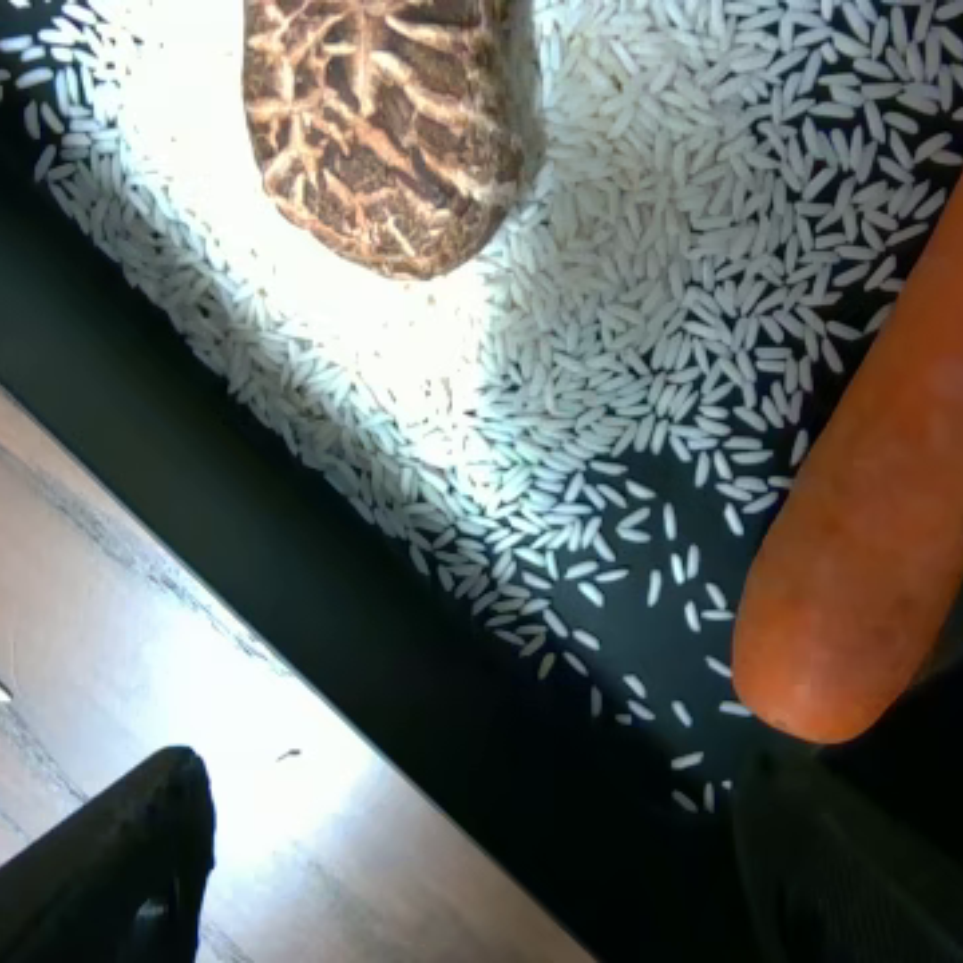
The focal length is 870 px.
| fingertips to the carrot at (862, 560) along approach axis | 0.04 metres |
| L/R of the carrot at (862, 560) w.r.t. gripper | right |
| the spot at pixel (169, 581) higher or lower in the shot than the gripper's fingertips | higher |
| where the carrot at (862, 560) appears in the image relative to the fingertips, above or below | above |
